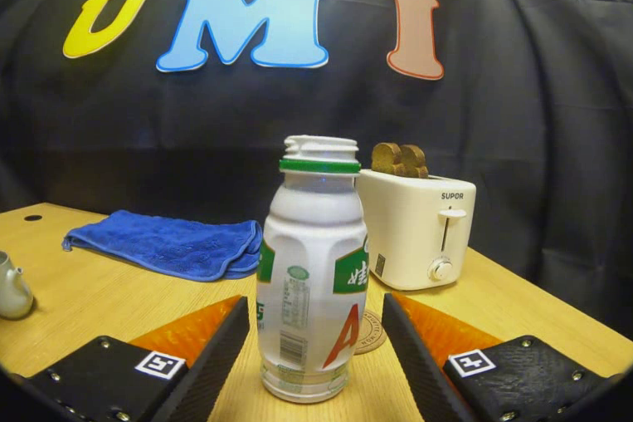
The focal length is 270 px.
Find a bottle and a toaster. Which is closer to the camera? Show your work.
Bottle: pixel (311, 272), depth ≈ 11.0 cm
Toaster: pixel (419, 228), depth ≈ 29.6 cm
Compare the depths: 11.0 < 29.6
Closer: bottle
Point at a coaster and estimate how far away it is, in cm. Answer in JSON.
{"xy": [372, 330], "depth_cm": 23.5}
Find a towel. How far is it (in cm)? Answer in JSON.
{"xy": [167, 247], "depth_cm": 35.0}
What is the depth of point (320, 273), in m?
0.110
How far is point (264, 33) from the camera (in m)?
0.448
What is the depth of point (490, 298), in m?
0.283
